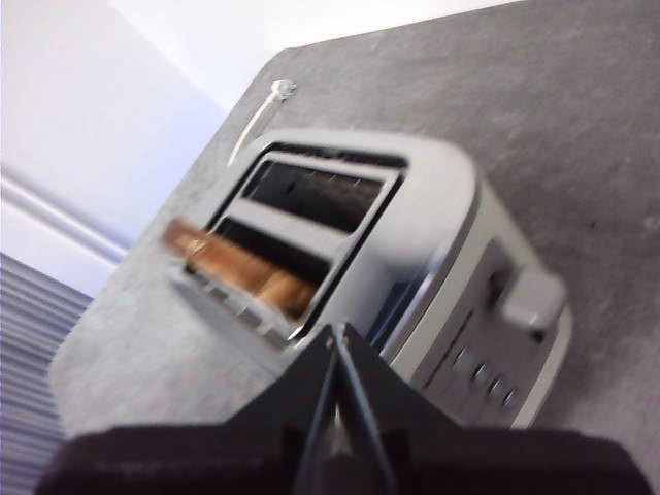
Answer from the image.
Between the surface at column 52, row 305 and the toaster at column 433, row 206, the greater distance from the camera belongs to the surface at column 52, row 305.
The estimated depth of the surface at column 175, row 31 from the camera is 44.4 in.
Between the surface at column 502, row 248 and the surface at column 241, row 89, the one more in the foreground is the surface at column 502, row 248.
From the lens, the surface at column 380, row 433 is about 3.0 in away.
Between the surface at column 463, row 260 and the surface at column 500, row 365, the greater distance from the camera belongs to the surface at column 500, row 365.
